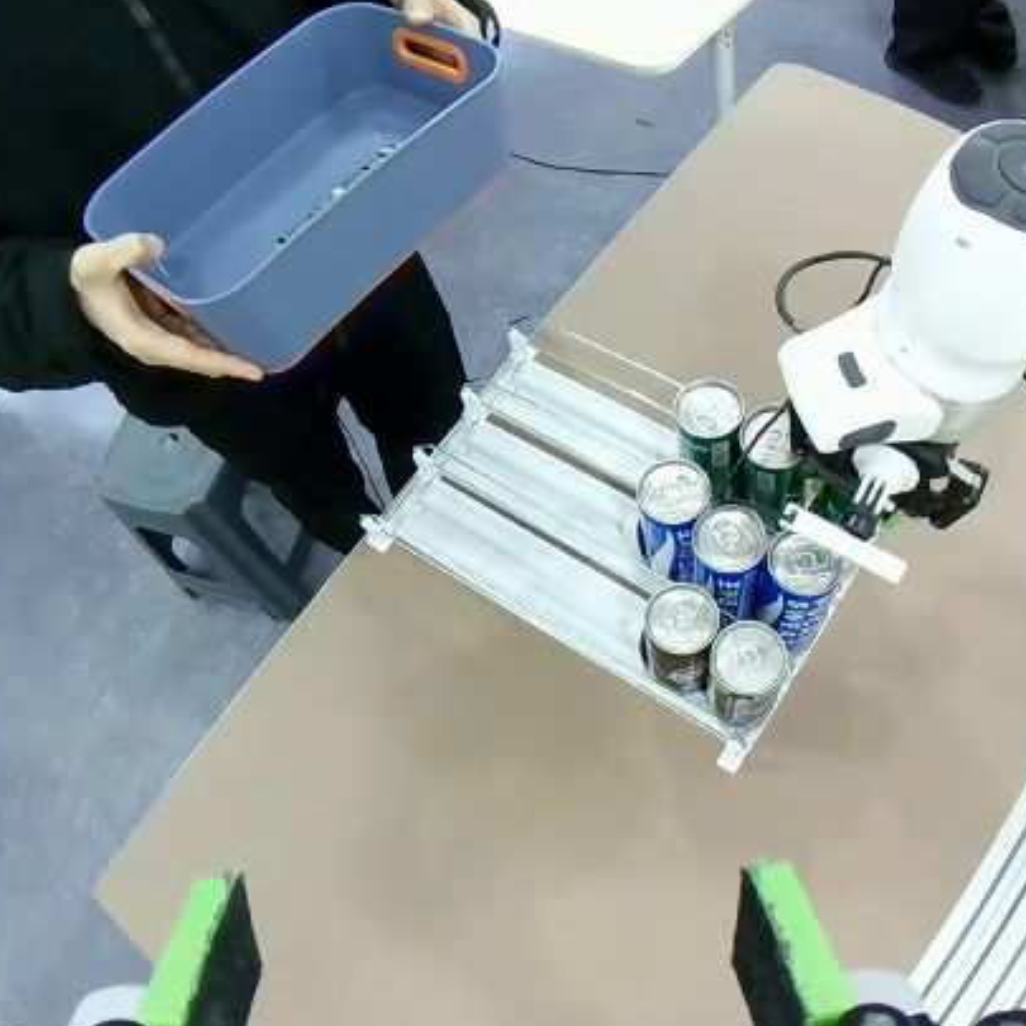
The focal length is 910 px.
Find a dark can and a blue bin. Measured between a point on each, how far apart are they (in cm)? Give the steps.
Dark can: at (682, 614), depth ≈ 61.2 cm
Blue bin: at (323, 163), depth ≈ 65.3 cm
Offset in the image plane ≈ 44.2 cm
Depth offset = 65.3 - 61.2 = 4.1 cm
Distance = √(offset in the image plane² + depth offset²) = √(44.2² + 4.1²) = 44.4 cm
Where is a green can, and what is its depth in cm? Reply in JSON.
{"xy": [710, 406], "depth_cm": 64.1}
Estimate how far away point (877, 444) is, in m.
0.46
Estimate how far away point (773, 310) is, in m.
0.82
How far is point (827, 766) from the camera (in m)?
0.68
